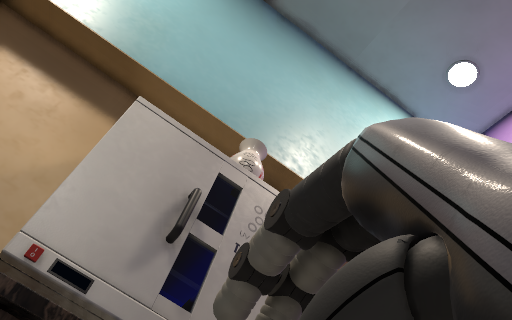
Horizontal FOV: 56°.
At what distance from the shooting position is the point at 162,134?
3.490ft

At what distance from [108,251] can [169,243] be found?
0.390 feet

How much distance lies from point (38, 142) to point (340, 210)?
3.718 feet

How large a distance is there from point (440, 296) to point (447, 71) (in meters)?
2.195

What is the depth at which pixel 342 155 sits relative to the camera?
0.135m

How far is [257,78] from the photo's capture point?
1670 mm

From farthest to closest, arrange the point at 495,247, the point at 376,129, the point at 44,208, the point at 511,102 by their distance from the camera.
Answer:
the point at 511,102
the point at 44,208
the point at 376,129
the point at 495,247

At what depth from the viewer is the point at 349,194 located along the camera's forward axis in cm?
11.1

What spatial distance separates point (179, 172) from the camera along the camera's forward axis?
1022 mm

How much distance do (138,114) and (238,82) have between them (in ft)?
1.917

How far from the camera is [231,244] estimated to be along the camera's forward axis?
0.980 metres

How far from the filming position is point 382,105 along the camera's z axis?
2120 millimetres

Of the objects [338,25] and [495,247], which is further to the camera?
[338,25]

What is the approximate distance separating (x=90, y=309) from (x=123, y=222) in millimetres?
169

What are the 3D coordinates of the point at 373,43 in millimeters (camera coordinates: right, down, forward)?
(506, -501, 2091)

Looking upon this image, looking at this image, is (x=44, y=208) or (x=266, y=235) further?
(x=44, y=208)

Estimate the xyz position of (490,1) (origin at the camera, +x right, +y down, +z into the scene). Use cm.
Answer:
(91.0, -61.5, 188.5)

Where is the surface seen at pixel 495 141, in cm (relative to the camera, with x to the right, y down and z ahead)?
(4.4, -0.3, 9.0)

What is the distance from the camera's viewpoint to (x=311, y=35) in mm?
2136

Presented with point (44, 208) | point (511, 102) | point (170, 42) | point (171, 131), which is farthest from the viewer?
point (511, 102)

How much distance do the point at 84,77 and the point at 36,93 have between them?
16.2cm

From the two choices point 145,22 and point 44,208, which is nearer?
point 44,208

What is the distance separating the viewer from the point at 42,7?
133.0 centimetres
